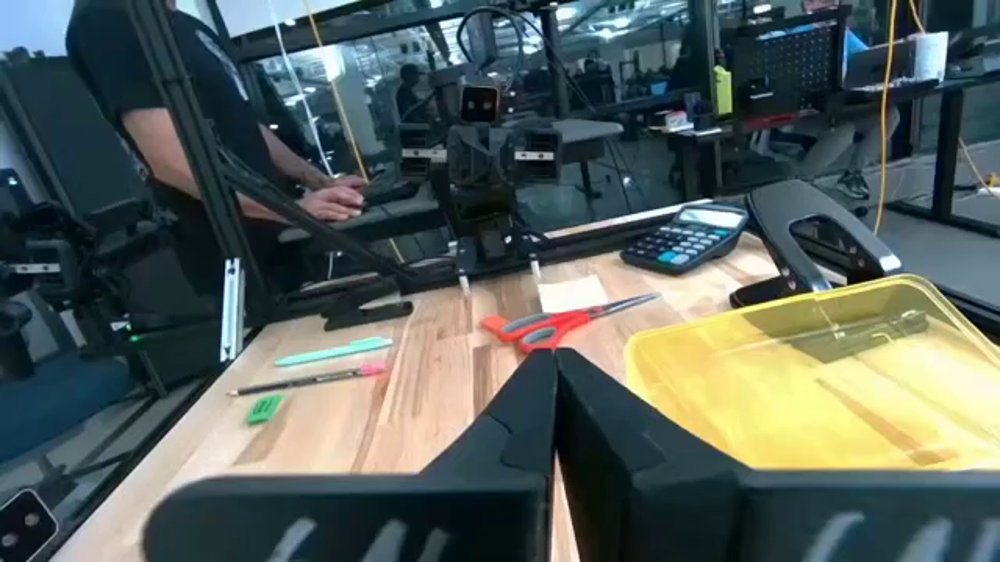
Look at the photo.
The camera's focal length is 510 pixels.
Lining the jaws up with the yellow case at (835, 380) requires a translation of 23.7 centimeters right and 15.1 centimeters down.
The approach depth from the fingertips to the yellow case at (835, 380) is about 23.7 centimeters.
